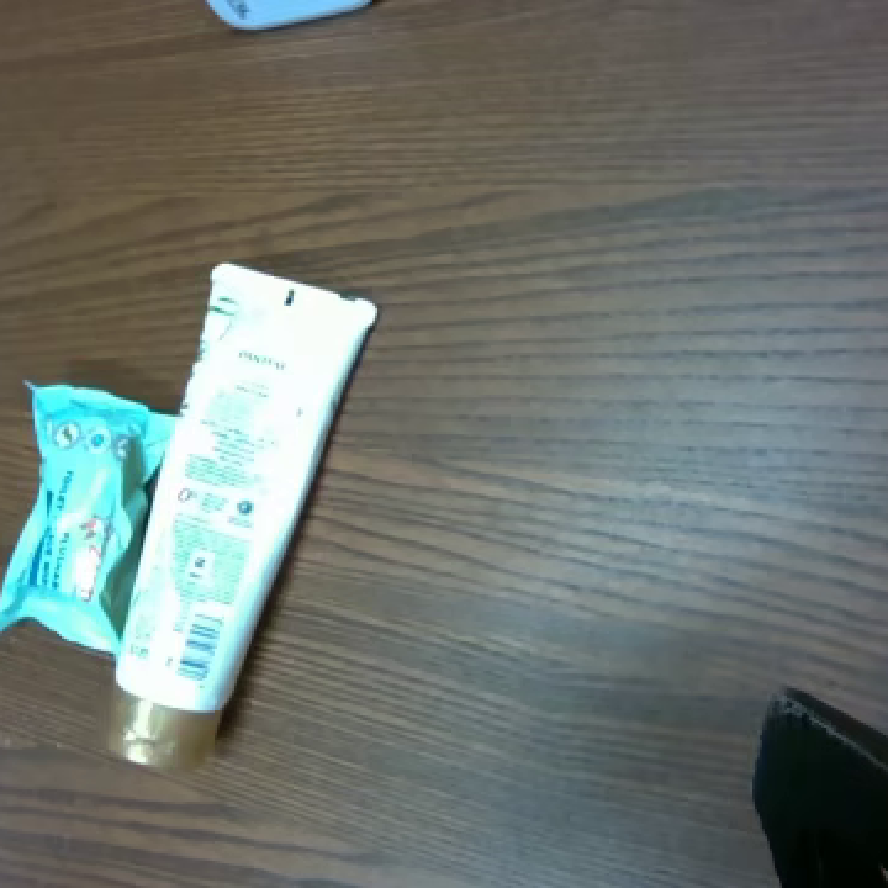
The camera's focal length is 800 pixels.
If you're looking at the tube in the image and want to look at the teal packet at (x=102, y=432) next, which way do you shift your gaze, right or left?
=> left
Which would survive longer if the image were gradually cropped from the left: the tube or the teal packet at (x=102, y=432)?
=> the tube
